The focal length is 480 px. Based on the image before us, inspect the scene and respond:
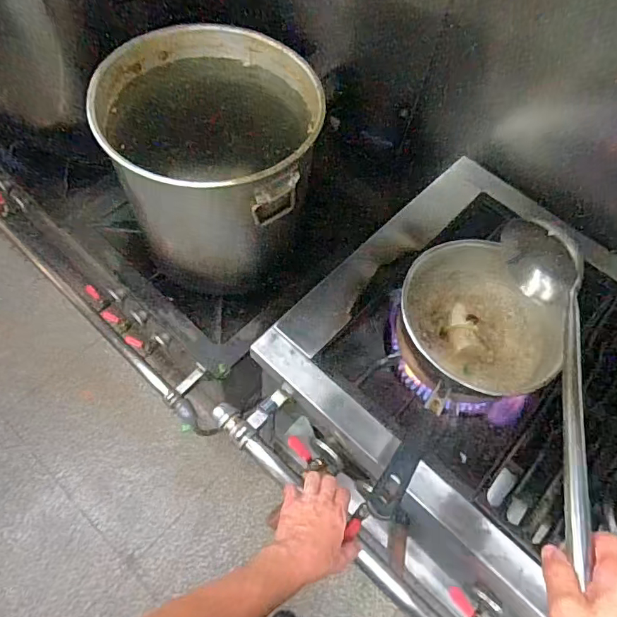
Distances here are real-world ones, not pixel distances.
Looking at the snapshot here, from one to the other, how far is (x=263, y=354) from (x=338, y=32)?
83.1 cm

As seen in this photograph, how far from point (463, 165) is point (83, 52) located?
0.95 meters

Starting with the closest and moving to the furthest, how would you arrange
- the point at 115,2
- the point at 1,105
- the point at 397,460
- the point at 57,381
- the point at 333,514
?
1. the point at 333,514
2. the point at 397,460
3. the point at 115,2
4. the point at 1,105
5. the point at 57,381

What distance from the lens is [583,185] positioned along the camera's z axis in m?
1.02

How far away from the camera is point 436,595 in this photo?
2.171 feet

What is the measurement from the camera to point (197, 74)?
101.7 centimetres

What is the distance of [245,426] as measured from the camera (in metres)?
0.73

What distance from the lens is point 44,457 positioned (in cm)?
136.6

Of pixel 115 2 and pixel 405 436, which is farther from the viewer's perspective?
pixel 115 2

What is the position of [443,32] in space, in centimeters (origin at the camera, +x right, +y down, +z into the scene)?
(30.4, -62.0, 107.8)

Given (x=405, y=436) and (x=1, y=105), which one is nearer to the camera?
(x=405, y=436)

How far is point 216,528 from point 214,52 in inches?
46.53

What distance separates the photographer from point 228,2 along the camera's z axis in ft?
3.69

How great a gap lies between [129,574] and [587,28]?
5.314 feet

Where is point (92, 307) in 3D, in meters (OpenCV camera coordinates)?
(-0.542, -0.003, 1.197)

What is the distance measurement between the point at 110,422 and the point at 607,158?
1.42 meters

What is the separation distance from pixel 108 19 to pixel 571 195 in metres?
1.14

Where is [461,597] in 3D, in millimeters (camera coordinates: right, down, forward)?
(210, 396, 655)

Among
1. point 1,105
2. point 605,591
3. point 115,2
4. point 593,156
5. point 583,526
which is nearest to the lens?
point 605,591

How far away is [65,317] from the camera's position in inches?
56.32

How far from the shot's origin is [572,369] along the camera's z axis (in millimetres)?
501

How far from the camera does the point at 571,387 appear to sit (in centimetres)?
48.8

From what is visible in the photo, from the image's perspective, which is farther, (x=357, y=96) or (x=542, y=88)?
(x=357, y=96)
